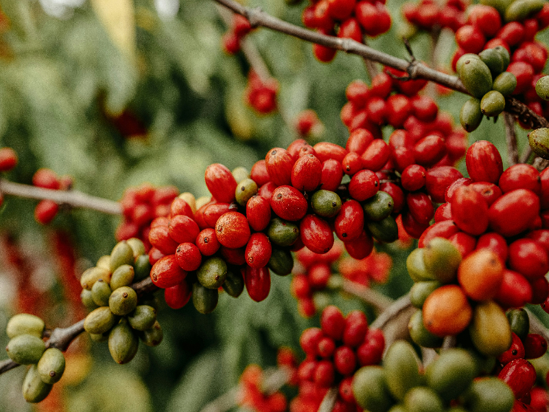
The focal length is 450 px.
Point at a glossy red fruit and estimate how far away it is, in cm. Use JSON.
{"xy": [514, 212], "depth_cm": 12.0}
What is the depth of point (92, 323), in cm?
14.9
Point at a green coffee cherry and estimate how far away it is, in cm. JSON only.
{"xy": [401, 369], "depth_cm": 11.1}
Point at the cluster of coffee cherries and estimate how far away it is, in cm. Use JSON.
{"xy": [120, 302], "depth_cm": 14.7}
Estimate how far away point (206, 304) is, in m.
0.156
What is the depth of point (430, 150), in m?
0.163
